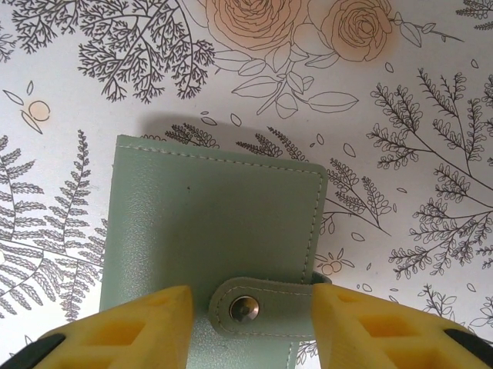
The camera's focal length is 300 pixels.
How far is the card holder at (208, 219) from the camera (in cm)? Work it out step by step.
Actual size: about 6.8 cm
Edge pixels: (106, 247), (312, 267)
Apparent size = sqrt((312 - 106)^2 + (267 - 247)^2) = 207 px
Distance = focal length * actual size / apparent size = 300 * 6.8 / 207 = 9.9 cm
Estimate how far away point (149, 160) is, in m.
0.094
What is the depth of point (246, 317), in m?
0.096
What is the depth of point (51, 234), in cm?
11.4
